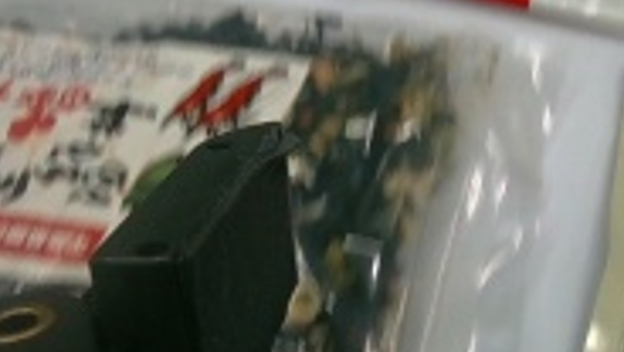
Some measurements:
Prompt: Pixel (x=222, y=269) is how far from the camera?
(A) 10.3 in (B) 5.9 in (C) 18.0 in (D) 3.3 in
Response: D

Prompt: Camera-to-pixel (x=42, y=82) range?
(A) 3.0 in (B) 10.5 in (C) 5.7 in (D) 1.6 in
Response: B

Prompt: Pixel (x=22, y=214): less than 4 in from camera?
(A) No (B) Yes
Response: A

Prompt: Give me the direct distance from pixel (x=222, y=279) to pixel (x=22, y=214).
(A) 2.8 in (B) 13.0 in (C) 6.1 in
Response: C

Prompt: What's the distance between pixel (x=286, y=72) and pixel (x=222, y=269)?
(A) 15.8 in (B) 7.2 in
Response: B

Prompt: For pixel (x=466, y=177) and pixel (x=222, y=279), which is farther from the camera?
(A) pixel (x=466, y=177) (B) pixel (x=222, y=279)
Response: A

